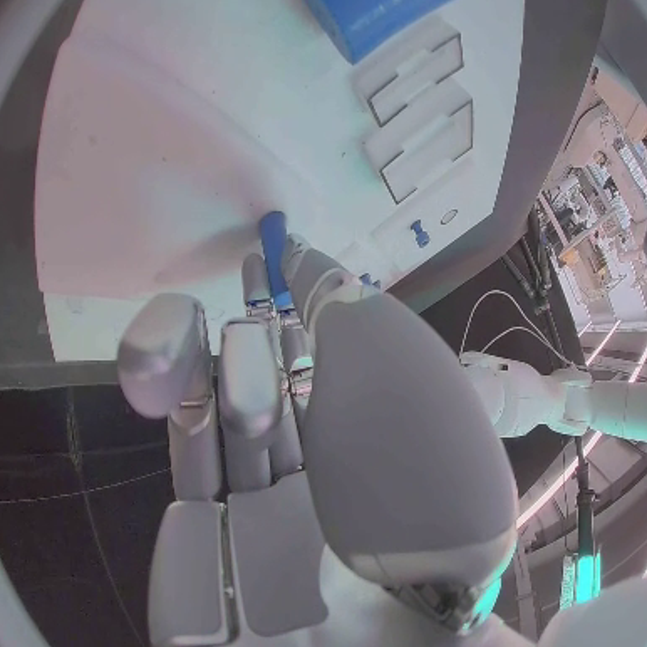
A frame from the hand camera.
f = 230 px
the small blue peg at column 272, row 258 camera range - 4.9 inches
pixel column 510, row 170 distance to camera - 7.4 inches
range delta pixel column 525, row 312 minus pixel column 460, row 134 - 17.3 inches
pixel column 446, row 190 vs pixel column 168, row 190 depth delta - 3.5 inches
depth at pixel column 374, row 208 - 6.7 inches
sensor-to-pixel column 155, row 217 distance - 3.8 inches
